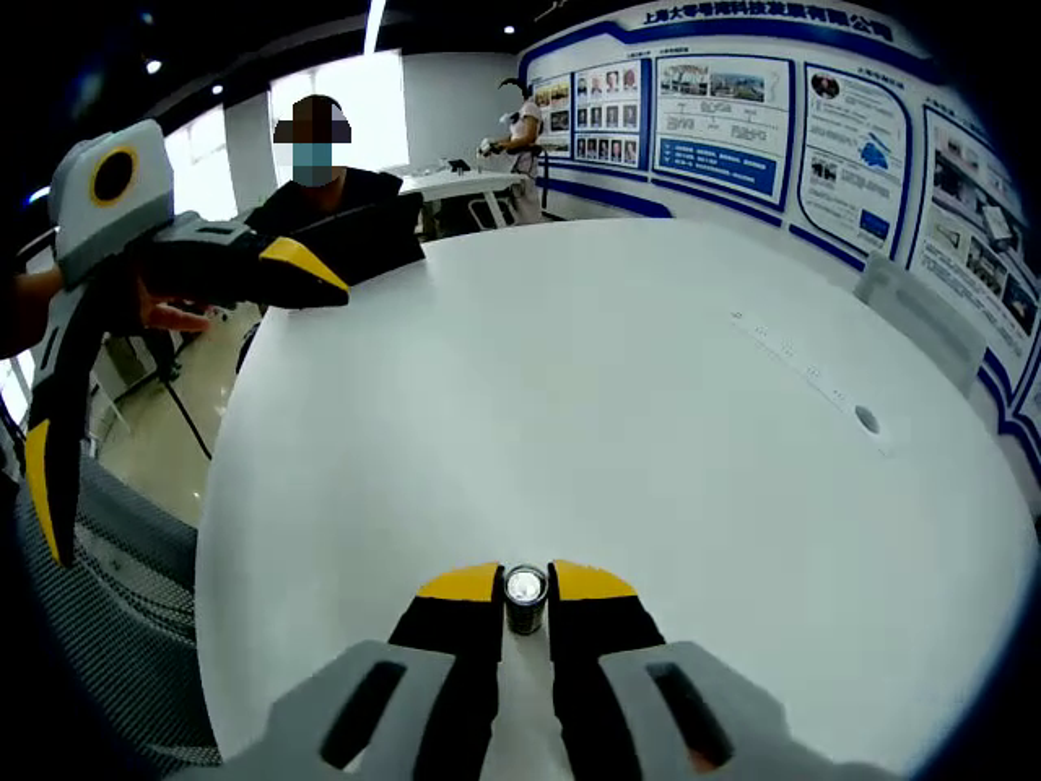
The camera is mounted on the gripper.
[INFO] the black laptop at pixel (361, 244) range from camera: 43.6cm.
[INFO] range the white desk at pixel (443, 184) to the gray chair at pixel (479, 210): 42.2cm.
